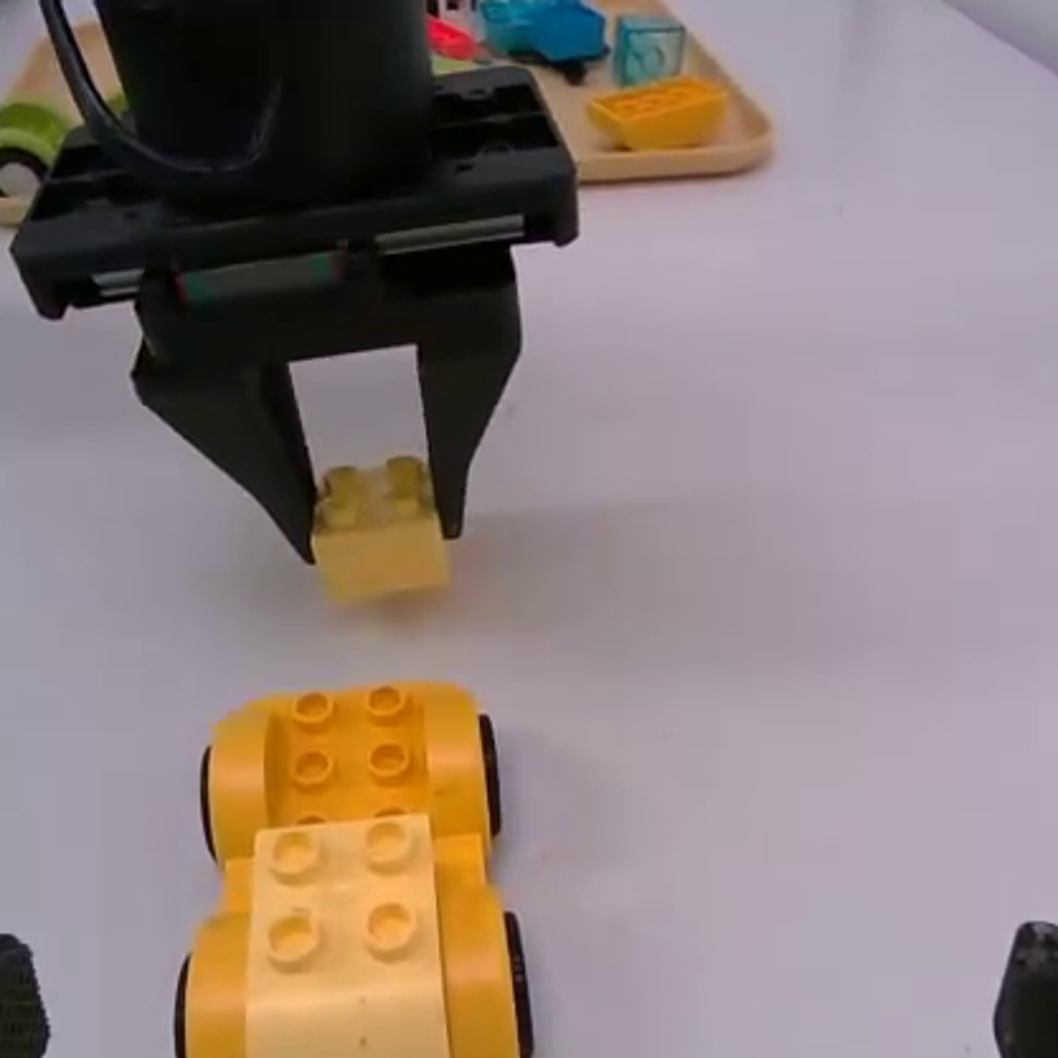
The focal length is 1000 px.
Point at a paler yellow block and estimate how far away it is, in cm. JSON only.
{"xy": [353, 1028], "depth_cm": 16.0}
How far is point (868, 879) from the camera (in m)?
0.215
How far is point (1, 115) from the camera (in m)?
0.437
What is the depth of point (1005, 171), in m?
0.469
